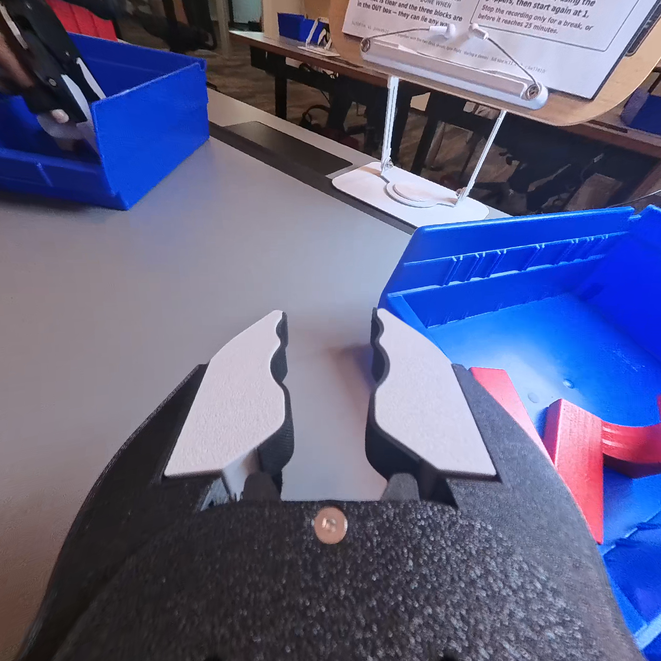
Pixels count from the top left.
If you stretched a string from point <74, 142> straight to point <485, 122>, how long would it be (centimeters)? Round it. Digits only. 161
Could you work out the distance between point <132, 66> and point <23, 464> (centimeters)? Round it. Digits only. 57
As seen in the photo, which lies farther from the camera: point <132, 66> or point <485, 122>? point <485, 122>
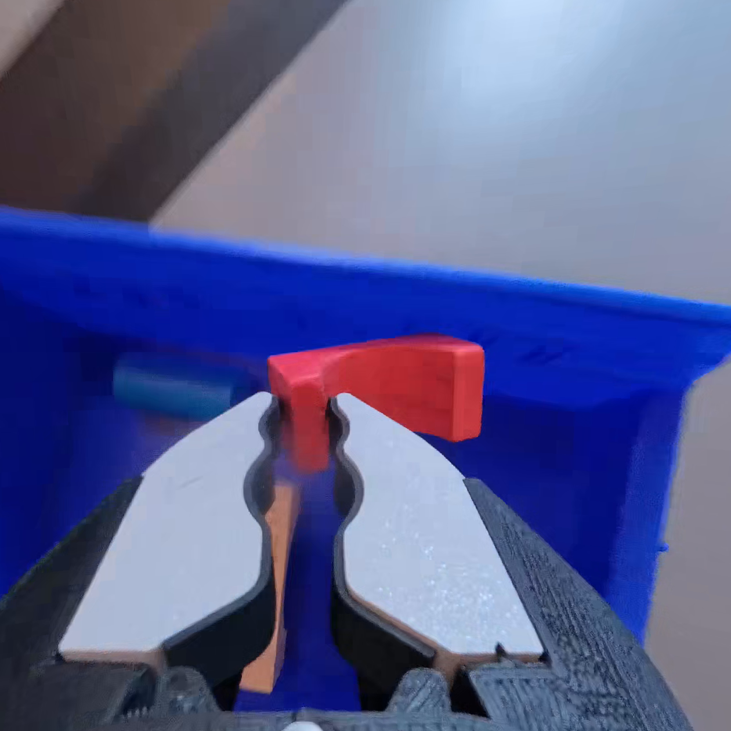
If you stretched a string from point <547, 660> straight to point <333, 158>, how long would it be (centimeters)? Round it. Digits only. 25
Could you work out the distance between point <195, 610> and point <477, 139> (centimeters)? Round it. Digits only. 26
